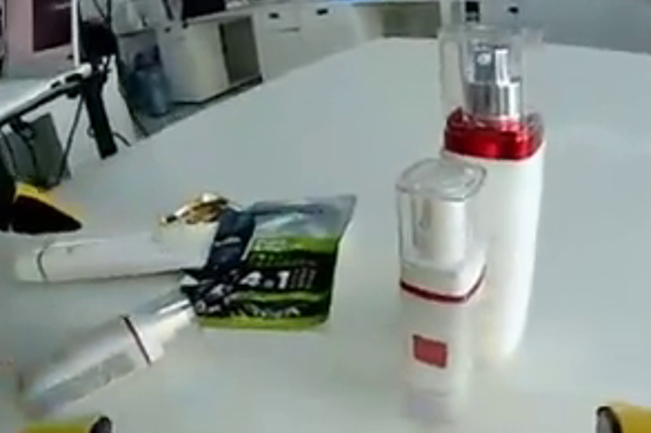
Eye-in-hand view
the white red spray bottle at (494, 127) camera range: 17.1 cm
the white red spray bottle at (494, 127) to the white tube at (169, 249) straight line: 26.6 cm
